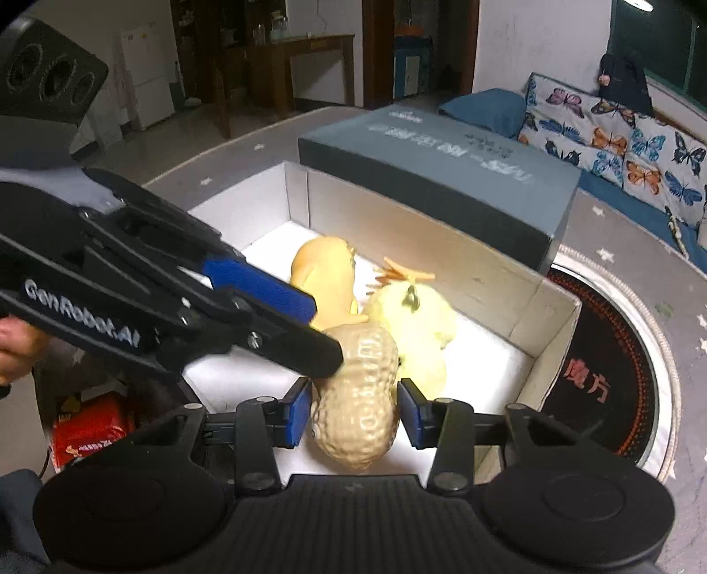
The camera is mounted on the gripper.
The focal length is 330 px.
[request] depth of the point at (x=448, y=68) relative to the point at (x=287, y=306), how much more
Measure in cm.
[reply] Something like 287.9 centimetres.
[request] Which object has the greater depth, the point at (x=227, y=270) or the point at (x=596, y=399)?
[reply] The point at (x=596, y=399) is further.
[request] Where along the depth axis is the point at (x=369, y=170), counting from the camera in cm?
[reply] Maybe 28.9 centimetres.
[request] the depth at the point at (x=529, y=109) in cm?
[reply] The point at (x=529, y=109) sits about 128.9 centimetres away.
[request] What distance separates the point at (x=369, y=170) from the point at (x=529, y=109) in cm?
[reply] I'd say 160.3 centimetres.
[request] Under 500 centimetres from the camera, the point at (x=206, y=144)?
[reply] yep
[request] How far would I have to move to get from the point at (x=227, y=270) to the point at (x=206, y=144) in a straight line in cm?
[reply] Looks like 272.4 centimetres.
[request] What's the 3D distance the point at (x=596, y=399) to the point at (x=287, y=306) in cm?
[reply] The distance is about 23.4 centimetres.
